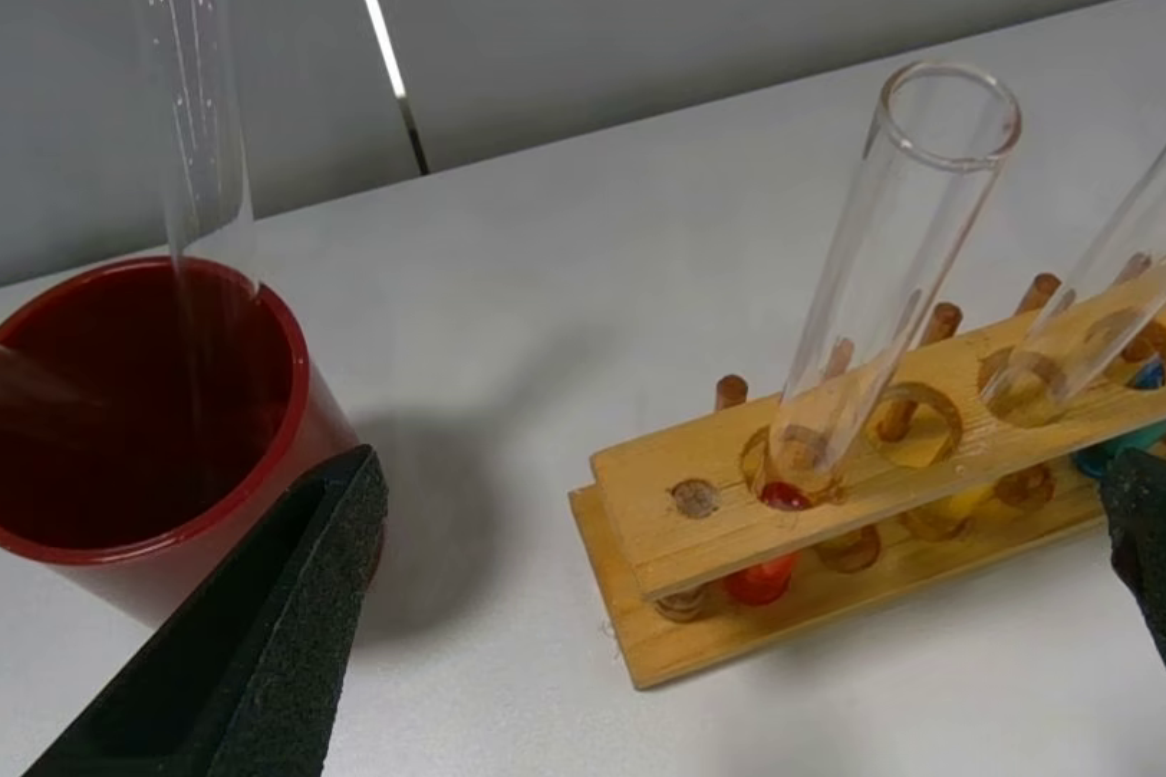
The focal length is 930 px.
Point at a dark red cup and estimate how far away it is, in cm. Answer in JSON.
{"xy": [131, 435], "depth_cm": 24.4}
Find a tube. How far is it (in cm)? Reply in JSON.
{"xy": [947, 115], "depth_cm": 12.0}
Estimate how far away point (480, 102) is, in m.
0.346
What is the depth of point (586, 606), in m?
0.282
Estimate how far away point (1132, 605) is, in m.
0.283
